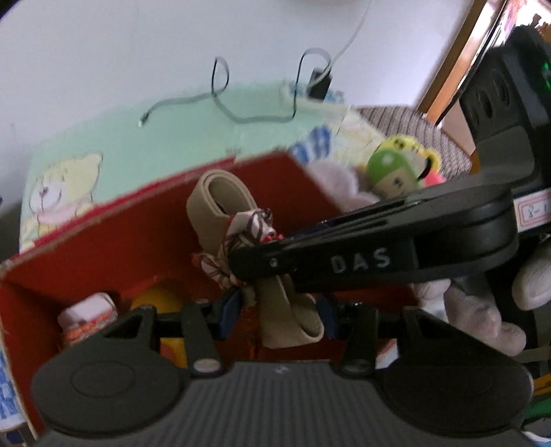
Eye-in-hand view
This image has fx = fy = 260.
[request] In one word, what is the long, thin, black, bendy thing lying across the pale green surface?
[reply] Cable
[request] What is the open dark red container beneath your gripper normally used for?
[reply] It is normally used for holding or storing items.
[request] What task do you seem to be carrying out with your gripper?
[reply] Picking or placing an item at a box
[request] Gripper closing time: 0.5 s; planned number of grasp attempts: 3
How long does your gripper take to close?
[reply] My gripper takes 0.5 s to close.
[request] For the log: distance between the point at (353, 336) and the small green-capped doll at (393, 169)?
[reply] about 0.307 m
